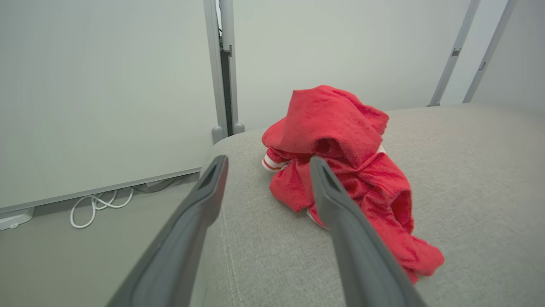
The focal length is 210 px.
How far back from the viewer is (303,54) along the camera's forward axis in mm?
703

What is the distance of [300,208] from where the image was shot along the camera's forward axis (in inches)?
9.58

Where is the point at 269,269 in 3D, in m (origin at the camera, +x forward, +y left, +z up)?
(0.216, 0.001, -0.124)

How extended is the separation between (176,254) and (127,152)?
748mm

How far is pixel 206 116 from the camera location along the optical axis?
2.310 ft

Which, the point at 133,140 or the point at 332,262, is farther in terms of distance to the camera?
the point at 133,140

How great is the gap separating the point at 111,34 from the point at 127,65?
3.05 inches

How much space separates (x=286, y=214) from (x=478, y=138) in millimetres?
464

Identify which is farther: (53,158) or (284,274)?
(53,158)

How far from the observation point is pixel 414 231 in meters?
0.237

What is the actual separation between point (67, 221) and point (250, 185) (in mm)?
755

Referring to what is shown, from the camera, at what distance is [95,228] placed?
2.134 feet

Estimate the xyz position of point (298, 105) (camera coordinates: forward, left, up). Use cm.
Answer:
(22.1, -3.0, 4.9)

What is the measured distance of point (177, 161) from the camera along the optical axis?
29.58 inches

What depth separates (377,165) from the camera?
192mm

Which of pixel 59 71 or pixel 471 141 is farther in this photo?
pixel 59 71

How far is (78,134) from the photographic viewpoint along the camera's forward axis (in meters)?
0.587
